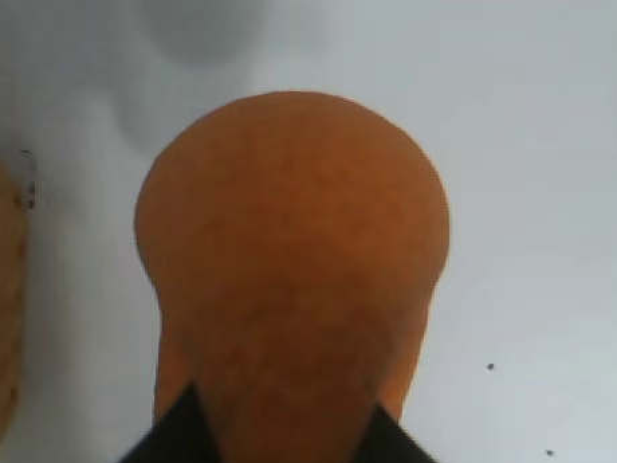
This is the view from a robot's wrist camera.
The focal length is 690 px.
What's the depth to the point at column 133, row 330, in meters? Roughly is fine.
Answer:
0.31 meters
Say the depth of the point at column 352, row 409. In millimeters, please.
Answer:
92 millimeters
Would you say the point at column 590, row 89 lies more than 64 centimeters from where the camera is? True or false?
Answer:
false
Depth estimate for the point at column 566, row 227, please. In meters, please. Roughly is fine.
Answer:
0.29 meters
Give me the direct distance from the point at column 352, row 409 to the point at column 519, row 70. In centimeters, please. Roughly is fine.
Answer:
23 centimeters
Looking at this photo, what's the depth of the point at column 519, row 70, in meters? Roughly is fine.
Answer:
0.29 meters
